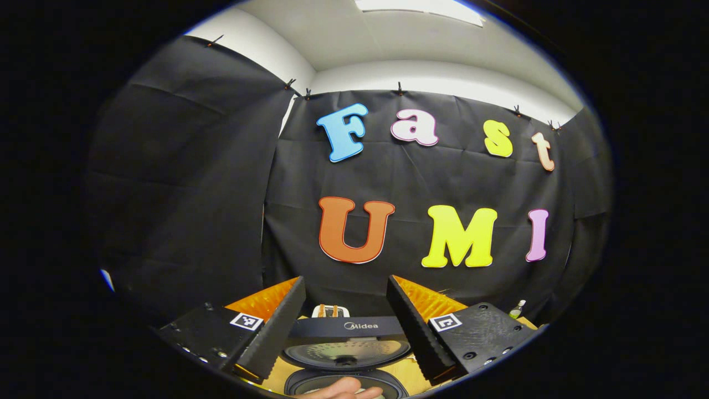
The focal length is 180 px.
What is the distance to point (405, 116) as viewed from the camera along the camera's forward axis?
754 mm

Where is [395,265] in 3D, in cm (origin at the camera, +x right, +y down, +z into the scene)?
(16.7, 28.8, 66.1)

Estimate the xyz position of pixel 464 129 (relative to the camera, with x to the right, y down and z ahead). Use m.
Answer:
(0.553, -0.412, 0.683)

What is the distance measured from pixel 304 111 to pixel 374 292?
43.50 inches

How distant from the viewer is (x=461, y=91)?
0.73m

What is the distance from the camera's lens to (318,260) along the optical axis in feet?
2.31

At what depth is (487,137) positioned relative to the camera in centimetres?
64.7

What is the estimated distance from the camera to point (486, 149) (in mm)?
647

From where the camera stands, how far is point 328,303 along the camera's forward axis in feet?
2.14

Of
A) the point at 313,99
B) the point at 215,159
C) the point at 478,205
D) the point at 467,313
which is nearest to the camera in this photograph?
the point at 467,313

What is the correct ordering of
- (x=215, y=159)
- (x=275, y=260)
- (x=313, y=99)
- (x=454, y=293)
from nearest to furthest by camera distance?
(x=215, y=159)
(x=454, y=293)
(x=275, y=260)
(x=313, y=99)

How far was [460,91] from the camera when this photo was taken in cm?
73.7

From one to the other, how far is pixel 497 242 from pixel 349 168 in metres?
0.79

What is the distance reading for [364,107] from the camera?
0.80 metres

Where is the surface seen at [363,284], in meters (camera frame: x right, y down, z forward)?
(0.038, 0.383, 0.658)

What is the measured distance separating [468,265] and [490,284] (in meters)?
0.18

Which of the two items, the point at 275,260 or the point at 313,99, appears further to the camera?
the point at 313,99

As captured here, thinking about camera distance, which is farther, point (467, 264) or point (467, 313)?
point (467, 264)

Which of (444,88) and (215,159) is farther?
(444,88)

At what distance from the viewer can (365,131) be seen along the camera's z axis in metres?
0.79

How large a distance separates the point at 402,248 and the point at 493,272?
0.47m

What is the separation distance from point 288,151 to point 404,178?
56.8 centimetres

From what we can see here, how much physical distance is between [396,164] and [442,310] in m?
0.72
